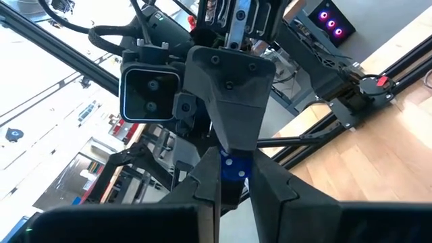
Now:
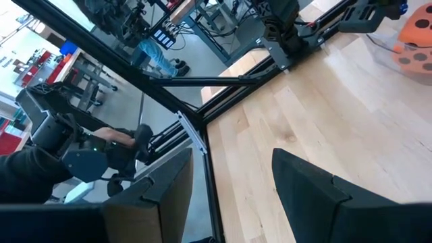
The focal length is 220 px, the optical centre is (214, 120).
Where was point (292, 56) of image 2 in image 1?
[357, 113]
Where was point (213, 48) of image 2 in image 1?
[273, 95]
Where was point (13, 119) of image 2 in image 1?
[105, 165]
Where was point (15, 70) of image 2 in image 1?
[109, 122]
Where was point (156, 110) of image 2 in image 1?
hidden
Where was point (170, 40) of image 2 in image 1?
hidden
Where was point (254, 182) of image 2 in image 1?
out of view
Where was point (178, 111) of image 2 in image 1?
hidden
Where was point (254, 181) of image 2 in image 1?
out of view
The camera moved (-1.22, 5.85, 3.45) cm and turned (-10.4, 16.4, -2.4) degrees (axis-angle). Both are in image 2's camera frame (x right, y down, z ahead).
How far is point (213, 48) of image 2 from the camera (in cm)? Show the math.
Match in image 1: (273, 95)
Lens distortion: small
With the camera's turn undone = (273, 95) rotated by (10.4, -16.4, 2.4) degrees = (211, 56)
Parallax in y = 56 - 48 = 8 px, too small to triangulate
Depth by eye: about 188.6 cm
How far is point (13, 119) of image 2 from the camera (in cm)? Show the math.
Match in image 1: (105, 165)
Lens distortion: small
With the camera's turn undone = (105, 165) rotated by (10.4, -16.4, 2.4) degrees = (13, 122)
Parallax in y = 122 - 119 = 3 px, too small to triangulate
Depth by eye: about 320.4 cm
